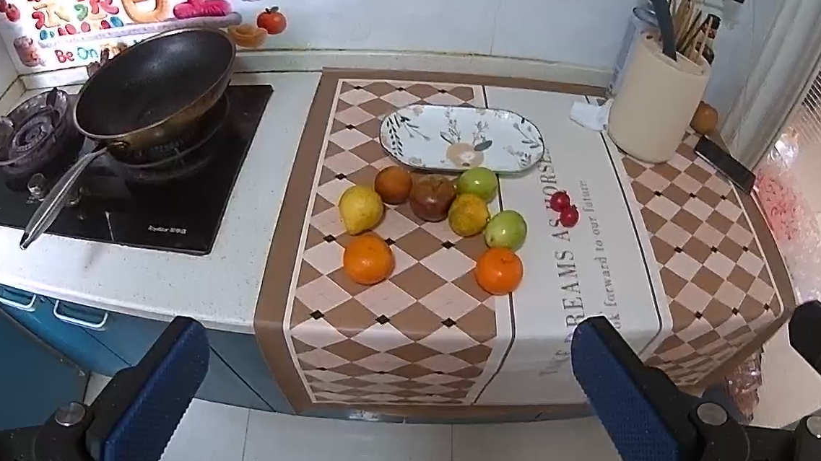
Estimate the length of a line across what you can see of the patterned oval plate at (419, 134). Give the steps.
True size ≈ 28.1 cm
Edge pixels: (379, 133), (544, 145)
Size in pixels = √((544 - 379)² + (145 - 133)²) = 165 px
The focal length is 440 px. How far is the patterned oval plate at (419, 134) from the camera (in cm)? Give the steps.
Distance from the camera = focal length · true size / size in pixels = 440 · 28.1 / 165 = 74.9 cm
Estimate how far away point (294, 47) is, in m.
0.874
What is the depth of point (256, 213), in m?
0.649
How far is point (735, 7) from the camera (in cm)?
67.0
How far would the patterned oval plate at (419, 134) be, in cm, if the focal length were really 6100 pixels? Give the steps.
Distance from the camera = focal length · true size / size in pixels = 6100 · 28.1 / 165 = 1038.8 cm
